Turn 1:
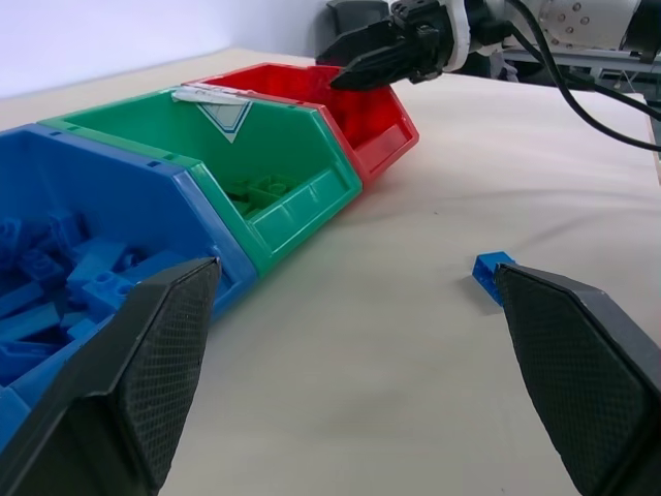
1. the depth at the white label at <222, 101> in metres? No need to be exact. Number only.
0.31
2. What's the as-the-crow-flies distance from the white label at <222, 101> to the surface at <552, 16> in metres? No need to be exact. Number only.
0.26
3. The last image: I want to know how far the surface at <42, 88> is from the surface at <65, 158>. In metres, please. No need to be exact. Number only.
0.50
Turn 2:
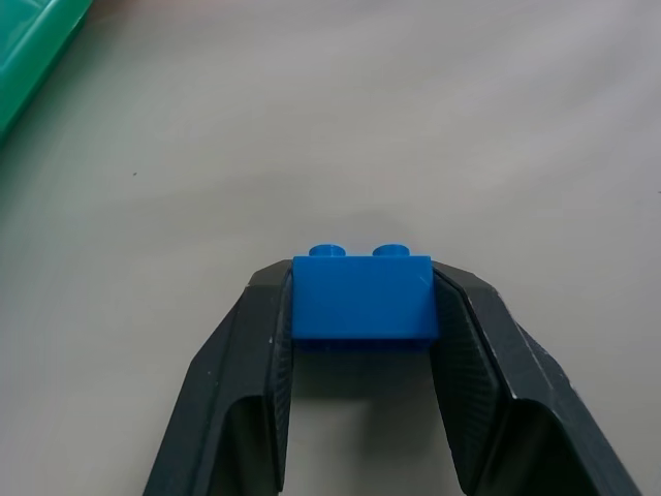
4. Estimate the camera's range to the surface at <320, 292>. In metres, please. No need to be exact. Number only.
0.09
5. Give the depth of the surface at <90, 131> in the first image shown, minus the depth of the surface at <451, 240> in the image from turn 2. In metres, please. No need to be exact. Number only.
0.14
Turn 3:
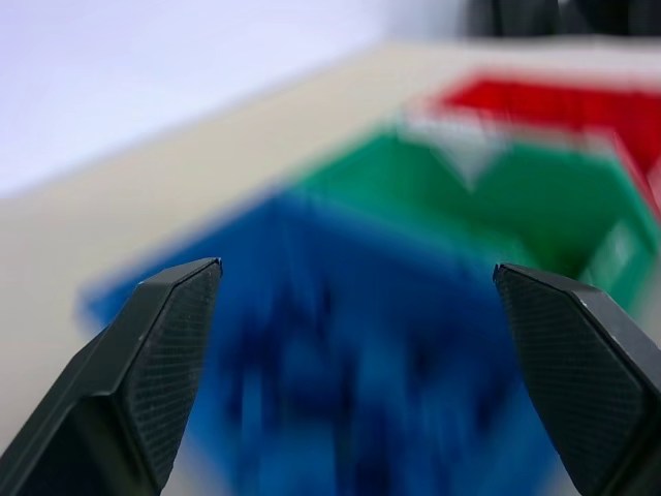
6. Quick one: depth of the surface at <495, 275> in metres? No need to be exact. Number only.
0.11
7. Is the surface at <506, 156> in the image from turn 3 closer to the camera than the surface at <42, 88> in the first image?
yes
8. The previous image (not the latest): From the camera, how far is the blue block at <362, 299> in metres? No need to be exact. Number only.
0.09
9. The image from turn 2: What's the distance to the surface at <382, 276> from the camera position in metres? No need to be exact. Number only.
0.09
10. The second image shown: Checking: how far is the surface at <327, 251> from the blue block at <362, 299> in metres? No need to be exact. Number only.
0.02
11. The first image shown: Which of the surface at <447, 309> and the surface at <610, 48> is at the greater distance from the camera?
surface at <610, 48>
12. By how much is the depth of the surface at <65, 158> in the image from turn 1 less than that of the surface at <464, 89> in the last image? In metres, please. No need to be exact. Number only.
0.12
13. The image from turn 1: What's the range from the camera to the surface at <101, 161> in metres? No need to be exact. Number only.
0.22
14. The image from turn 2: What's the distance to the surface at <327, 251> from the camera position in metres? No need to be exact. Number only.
0.11
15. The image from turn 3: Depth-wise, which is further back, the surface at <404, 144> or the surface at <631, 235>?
surface at <404, 144>
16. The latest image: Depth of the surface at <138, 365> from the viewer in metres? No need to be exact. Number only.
0.06
